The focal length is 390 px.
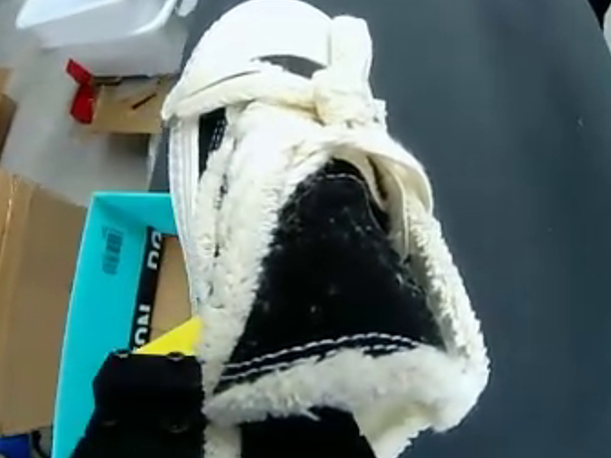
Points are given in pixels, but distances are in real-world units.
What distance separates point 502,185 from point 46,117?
175.1cm

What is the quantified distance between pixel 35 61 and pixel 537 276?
2189 millimetres

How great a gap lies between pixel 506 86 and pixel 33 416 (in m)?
0.935

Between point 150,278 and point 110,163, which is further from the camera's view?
point 110,163

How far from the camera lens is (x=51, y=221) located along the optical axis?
1.956ft

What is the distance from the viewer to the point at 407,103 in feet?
1.442

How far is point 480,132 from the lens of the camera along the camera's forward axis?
1.386 feet

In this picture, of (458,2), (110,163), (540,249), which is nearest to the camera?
(540,249)

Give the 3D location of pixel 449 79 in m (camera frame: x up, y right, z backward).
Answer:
(0.181, 0.192, -0.443)

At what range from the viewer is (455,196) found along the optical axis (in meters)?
0.407

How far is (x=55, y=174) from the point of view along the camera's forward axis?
131.7 centimetres

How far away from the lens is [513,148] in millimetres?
414

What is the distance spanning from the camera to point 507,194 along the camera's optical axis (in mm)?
402

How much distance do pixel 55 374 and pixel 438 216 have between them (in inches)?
28.36

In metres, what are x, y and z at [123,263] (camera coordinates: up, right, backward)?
(-0.035, -0.164, -0.323)

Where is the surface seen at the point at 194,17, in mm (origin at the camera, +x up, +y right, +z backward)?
(324, -161, -509)

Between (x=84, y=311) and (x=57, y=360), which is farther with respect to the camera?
(x=57, y=360)

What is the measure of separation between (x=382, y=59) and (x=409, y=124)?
100 millimetres

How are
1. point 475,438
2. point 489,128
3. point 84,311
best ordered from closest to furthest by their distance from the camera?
point 84,311, point 475,438, point 489,128

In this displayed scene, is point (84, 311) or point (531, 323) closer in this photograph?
point (84, 311)

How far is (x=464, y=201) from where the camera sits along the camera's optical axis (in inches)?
15.94

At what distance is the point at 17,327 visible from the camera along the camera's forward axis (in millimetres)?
507

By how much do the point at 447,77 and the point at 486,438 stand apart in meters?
0.424
